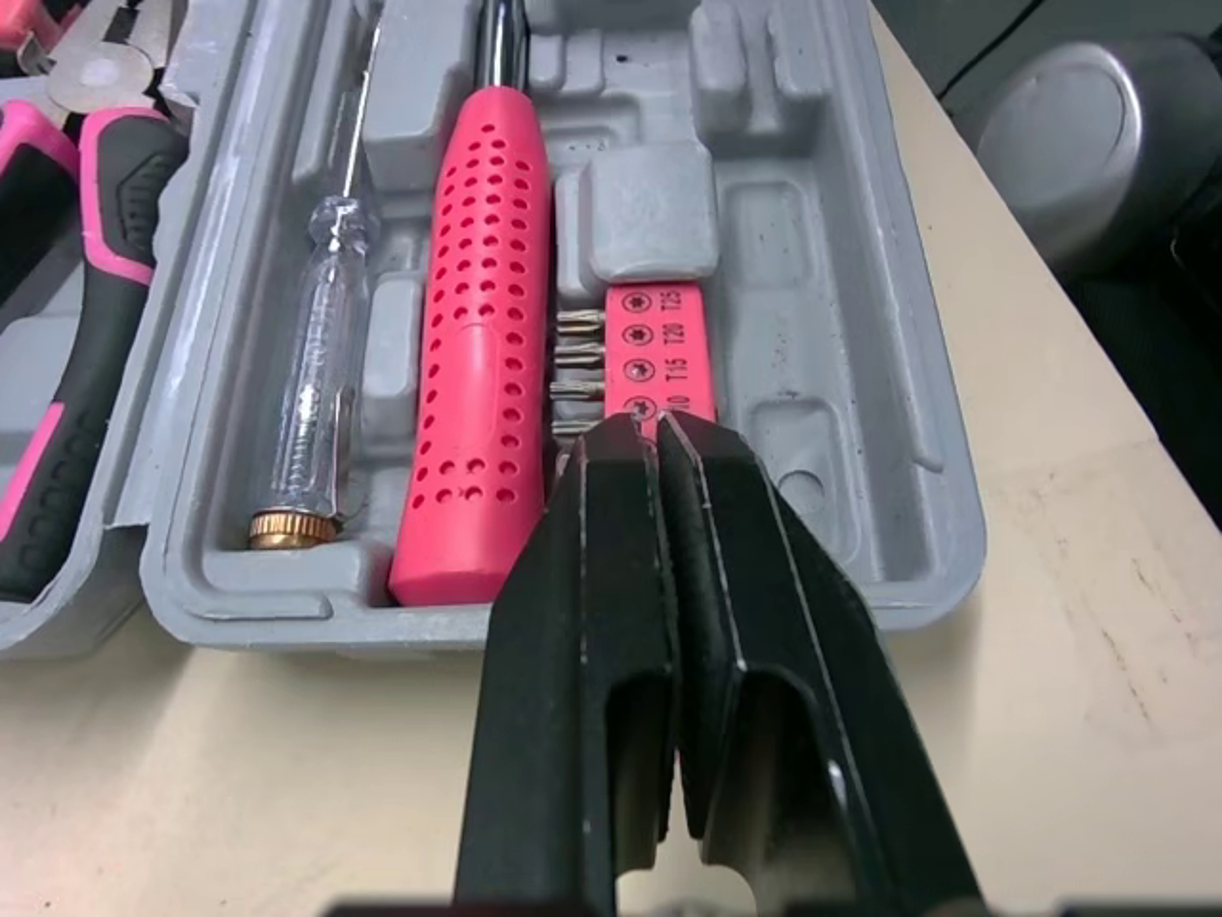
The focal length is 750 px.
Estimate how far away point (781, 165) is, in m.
0.150
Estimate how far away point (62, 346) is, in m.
0.148
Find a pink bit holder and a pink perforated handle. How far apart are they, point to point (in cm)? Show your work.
Pink bit holder: pixel (659, 352), depth: about 12.2 cm
Pink perforated handle: pixel (480, 344), depth: about 12.1 cm
Difference across the image: about 2.9 cm
Depth difference = 12.2 - 12.1 = 0.1 cm
Distance = sqrt(difference across the image^2 + depth difference^2) = sqrt(2.9^2 + 0.1^2) = 2.9 cm
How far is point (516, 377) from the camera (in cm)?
12.0
